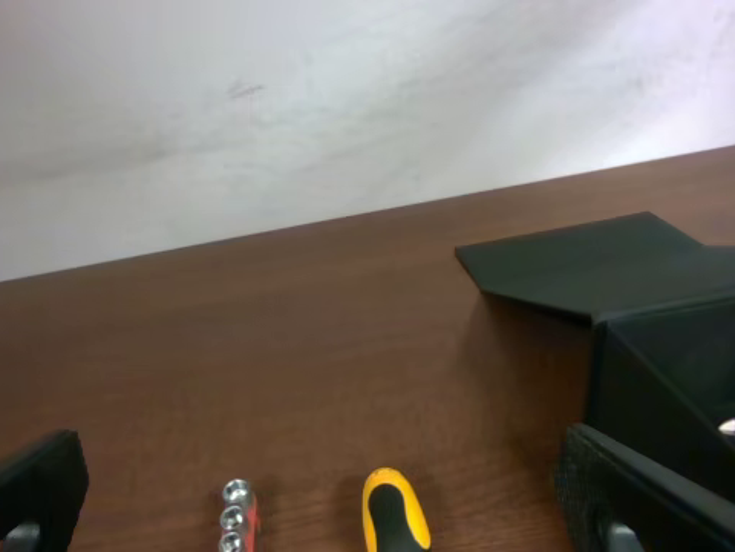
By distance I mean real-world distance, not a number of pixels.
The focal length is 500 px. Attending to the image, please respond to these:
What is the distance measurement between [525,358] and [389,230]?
257 millimetres

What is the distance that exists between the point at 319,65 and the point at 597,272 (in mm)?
354

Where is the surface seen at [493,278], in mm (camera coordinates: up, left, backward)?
(-2, -114, -465)

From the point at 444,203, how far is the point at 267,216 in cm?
22.2

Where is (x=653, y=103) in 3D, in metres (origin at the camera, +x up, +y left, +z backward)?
(0.208, -0.342, -0.628)

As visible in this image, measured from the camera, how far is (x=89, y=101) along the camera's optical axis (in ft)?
1.710

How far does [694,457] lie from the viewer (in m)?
0.219

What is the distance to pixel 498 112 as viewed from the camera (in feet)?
1.972

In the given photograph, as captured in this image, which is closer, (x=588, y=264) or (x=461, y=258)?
(x=588, y=264)

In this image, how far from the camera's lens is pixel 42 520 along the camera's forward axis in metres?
0.077

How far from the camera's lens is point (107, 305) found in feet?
1.665

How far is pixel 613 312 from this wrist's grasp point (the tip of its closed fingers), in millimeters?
226

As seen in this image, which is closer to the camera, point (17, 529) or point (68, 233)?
point (17, 529)

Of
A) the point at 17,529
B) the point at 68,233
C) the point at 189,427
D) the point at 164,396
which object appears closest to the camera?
the point at 17,529

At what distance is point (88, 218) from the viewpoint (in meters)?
0.580

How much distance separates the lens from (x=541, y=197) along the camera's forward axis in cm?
61.1

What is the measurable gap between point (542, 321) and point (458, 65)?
0.318m

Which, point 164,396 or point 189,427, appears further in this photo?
point 164,396

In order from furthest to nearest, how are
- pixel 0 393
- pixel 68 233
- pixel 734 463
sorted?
pixel 68 233
pixel 0 393
pixel 734 463

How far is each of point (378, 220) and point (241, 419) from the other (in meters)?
0.334

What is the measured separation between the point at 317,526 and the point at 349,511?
1.9 centimetres

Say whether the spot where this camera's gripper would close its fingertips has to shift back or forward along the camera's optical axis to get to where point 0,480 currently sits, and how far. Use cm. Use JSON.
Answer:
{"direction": "back", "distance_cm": 2.7}

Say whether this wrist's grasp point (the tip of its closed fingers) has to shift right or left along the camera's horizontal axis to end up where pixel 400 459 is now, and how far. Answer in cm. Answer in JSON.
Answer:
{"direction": "right", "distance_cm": 2.9}

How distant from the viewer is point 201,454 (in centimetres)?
32.0

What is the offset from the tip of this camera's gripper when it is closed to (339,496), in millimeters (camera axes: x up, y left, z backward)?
(-92, 7, -189)

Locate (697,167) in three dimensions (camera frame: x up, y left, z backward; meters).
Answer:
(0.129, -0.393, -0.627)

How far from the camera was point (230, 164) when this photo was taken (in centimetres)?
57.8
